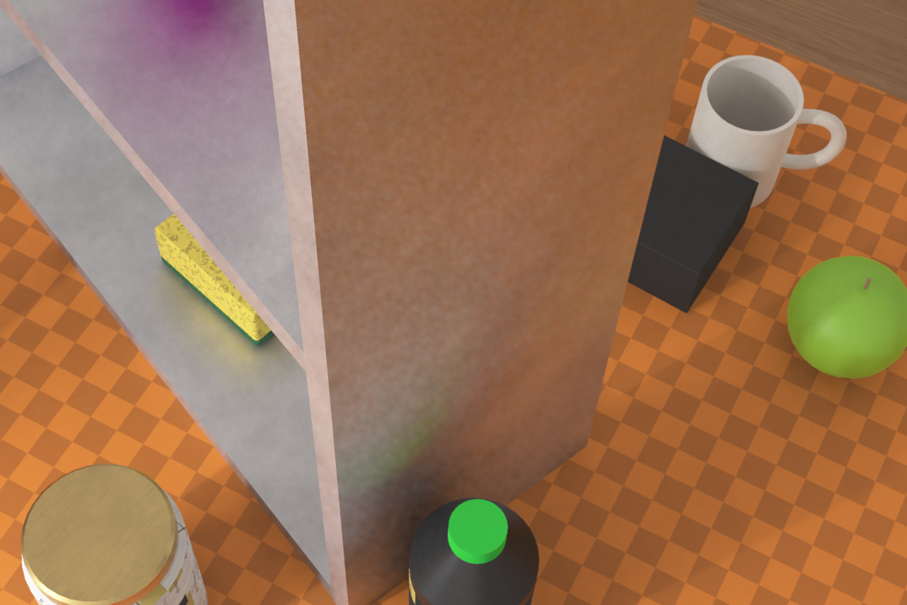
The distance from the box located at (688,223) to the mug located at (757,108) is 12.0 centimetres.
The distance of pixel (889,452) from the jar located at (108,543) is about 48.7 centimetres.
The camera is separated from the mug located at (757,108) by 103.3 centimetres.
Of the bottle located at (472,556) and the box located at (688,223), the one in front from the camera's view is the bottle.
Measured from the camera, the jar located at (108,543) is 76.4 centimetres away.
